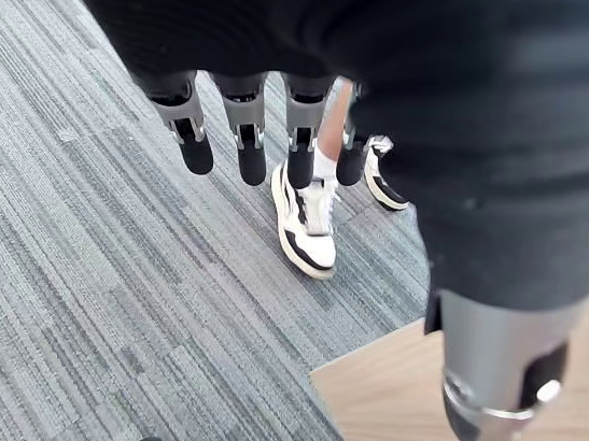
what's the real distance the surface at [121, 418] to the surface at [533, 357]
That's roughly 55.6 centimeters.

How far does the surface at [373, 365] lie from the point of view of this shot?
I'd estimate 37.3 centimeters.

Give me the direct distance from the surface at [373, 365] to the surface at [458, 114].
I'd say 38.2 centimeters.

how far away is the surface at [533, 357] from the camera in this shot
Looks like 6.2 centimeters.

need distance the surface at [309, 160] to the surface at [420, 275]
~72.4 centimeters

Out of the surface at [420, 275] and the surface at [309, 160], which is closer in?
It looks like the surface at [309, 160] is nearer.

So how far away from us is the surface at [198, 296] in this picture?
Around 59.1 centimeters.

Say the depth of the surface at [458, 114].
Estimated at 4.5 centimeters.

